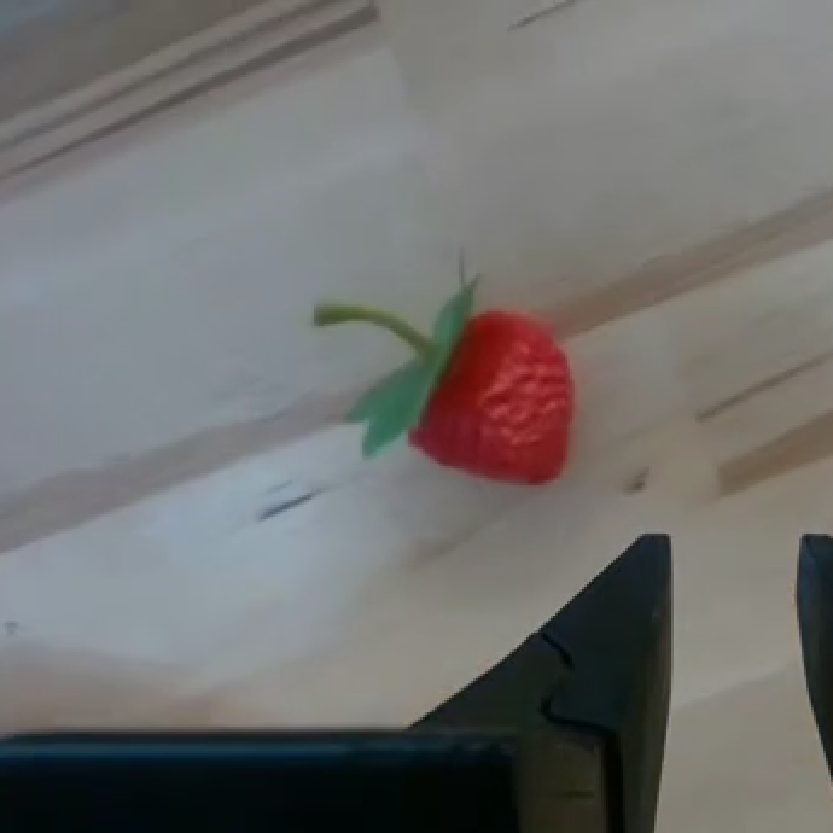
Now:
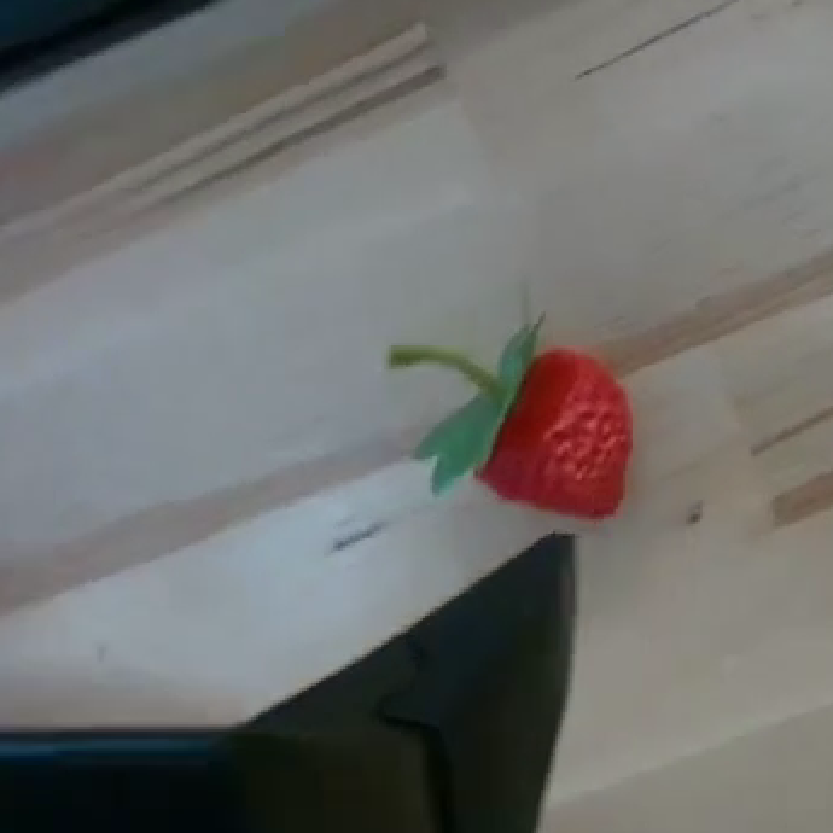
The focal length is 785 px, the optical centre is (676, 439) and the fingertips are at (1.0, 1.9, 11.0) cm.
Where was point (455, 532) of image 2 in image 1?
[392, 498]
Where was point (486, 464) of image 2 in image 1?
[418, 429]
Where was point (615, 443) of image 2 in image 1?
[555, 407]
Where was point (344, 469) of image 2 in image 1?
[272, 433]
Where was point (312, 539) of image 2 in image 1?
[240, 506]
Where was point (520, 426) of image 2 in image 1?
[454, 389]
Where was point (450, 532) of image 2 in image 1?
[387, 498]
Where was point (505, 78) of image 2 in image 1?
[439, 25]
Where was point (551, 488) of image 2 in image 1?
[488, 454]
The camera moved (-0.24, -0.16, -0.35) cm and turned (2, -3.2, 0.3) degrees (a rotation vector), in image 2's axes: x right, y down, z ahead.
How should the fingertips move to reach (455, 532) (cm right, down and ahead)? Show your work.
In image 1: (392, 498)
Lens distortion: small
With the camera's turn undone = (392, 498) rotated by (-2, 3.2, -0.3) degrees = (440, 526)
Disparity in x = 440 − 455 = -15 px
Pixels from centre = 440 − 676 = -236 px
Depth = (focal length × move right − pixels from centre × move ahead) ÷ disparity = (785 × (-0.24) − (-236) × (-0.35)) ÷ (-15) = (-188.4 − 82.6) ÷ (-15) = -271 ÷ (-15) = 18.1 cm
Right of the camera = (x − centre x) × depth ÷ focal length = (455 − 676) × 18.1 ÷ 785 = -5.1 cm
Down from the camera = (y − centre y) × depth ÷ focal length = (532 − 439) × 18.1 ÷ 785 = 2.1 cm
Offset = (right, down, depth) − fingertips = (-5.1, 2.1, 18.1) − (1.0, 1.9, 11.0) = (-6.1, 0.2, 7.1) cm
If I closed now, would that point be between the fingertips? no
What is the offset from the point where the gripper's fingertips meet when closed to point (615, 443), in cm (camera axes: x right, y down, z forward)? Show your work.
In image 1: (555, 407)
Lens distortion: small
With the camera's turn undone = (555, 407) rotated by (-2, 3.2, -0.3) degrees = (600, 435)
Disparity in x = 600 − 615 = -15 px
Pixels from centre = 600 − 676 = -76 px
Depth = (focal length × move right − pixels from centre × move ahead) ÷ disparity = (785 × (-0.24) − (-76) × (-0.35)) ÷ (-15) = (-188.4 − 26.6) ÷ (-15) = -215 ÷ (-15) = 14.3 cm
Right of the camera = (x − centre x) × depth ÷ focal length = (615 − 676) × 14.3 ÷ 785 = -1.1 cm
Down from the camera = (y − centre y) × depth ÷ focal length = (443 − 439) × 14.3 ÷ 785 = 0.1 cm
Offset = (right, down, depth) − fingertips = (-1.1, 0.1, 14.3) − (1.0, 1.9, 11.0) = (-2.1, -1.8, 3.3) cm
If I closed now, would that point be between the fingertips? no
